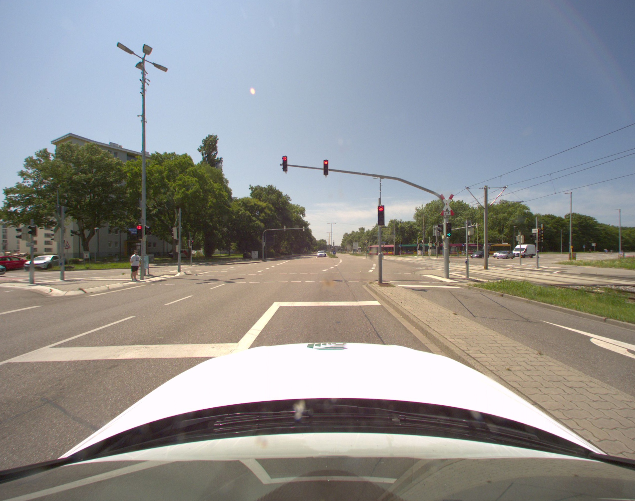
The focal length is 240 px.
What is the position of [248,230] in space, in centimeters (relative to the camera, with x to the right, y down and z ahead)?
(-1182, -335, 4221)

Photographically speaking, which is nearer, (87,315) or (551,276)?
(87,315)

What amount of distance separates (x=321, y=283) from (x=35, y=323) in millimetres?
8442

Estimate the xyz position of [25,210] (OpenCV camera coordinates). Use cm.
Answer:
(-3902, -535, 3351)

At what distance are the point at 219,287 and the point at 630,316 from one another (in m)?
12.2

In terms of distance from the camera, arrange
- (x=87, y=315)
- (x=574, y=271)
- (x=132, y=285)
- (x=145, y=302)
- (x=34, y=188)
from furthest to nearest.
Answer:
(x=34, y=188) → (x=574, y=271) → (x=132, y=285) → (x=145, y=302) → (x=87, y=315)

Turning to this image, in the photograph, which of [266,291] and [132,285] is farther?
[132,285]

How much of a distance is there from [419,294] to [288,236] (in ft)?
217

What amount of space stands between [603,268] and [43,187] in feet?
209

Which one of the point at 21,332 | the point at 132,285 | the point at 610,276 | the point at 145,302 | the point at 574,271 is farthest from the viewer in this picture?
the point at 574,271

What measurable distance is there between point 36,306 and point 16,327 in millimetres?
3011

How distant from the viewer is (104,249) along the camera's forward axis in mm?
50391

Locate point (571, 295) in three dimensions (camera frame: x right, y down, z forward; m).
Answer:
(8.12, 1.43, 7.54)

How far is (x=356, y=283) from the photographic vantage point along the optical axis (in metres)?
10.9

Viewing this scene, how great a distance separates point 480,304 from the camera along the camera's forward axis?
6732 millimetres

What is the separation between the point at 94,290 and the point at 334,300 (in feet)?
33.9

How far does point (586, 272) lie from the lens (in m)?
16.7

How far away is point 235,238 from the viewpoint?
44652mm

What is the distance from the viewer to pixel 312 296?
8.07 meters

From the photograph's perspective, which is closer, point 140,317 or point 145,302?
point 140,317

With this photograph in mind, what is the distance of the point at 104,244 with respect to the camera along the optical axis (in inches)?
1983

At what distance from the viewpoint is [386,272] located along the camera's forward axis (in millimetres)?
16805

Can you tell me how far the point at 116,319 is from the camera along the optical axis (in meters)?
5.78
